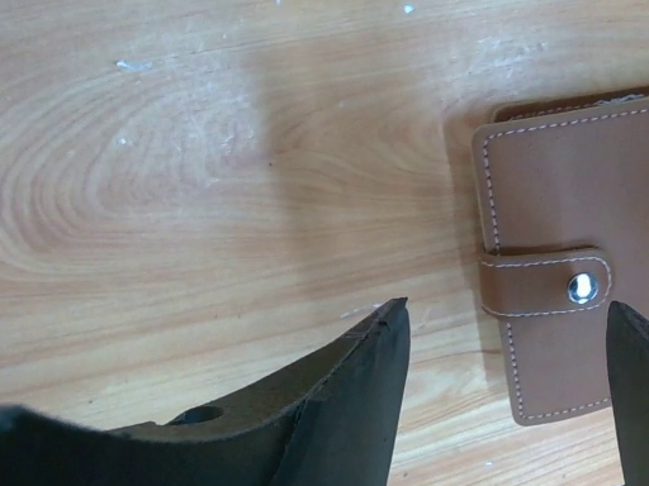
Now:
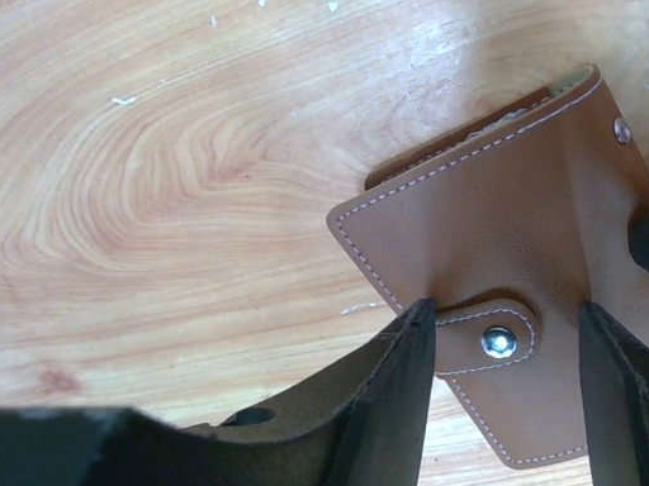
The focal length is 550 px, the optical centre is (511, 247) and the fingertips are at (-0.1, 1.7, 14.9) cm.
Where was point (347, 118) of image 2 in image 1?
[397, 114]
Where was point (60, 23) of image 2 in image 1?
out of view
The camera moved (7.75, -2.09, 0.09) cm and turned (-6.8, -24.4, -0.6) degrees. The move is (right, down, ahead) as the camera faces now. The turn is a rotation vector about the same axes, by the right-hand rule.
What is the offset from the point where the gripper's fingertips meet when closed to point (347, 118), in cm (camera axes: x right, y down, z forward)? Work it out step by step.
Match in image 1: (397, 114)
Lens distortion: small
With the camera's turn undone = (397, 114) rotated by (6.8, 24.4, 0.6) degrees = (637, 41)
Disparity in x = 637 - 347 = 290 px
Pixels from centre = 637 - 511 = 126 px
Depth = (focal length * move right - pixels from centre * move ahead) / disparity = (550 * 7.75 - 126 * 0.09) / 290 = (4262.5 - 11.34) / 290 = 4251.16 / 290 = 14.7 cm
Right of the camera = (x - centre x) * depth / focal length = (347 - 511) * 14.7 / 550 = -4.4 cm
Down from the camera = (y - centre y) * depth / focal length = (118 - 247) * 14.7 / 550 = -3.4 cm
Offset = (right, down, depth) - fingertips = (-4.4, -3.4, 14.7) - (-0.1, 1.7, 14.9) = (-4.3, -5.1, -0.2) cm
Between the fingers? no
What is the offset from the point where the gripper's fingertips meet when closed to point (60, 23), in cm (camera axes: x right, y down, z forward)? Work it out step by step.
Match in image 1: out of view, so can't triangulate
Depth by eye ≈ 14.1 cm
Right of the camera ≈ -11.8 cm
Down from the camera ≈ -5.8 cm
Offset = (right, down, depth) - fingertips = (-11.8, -5.8, 14.1) - (-0.1, 1.7, 14.9) = (-11.7, -7.5, -0.8) cm
Between the fingers? no
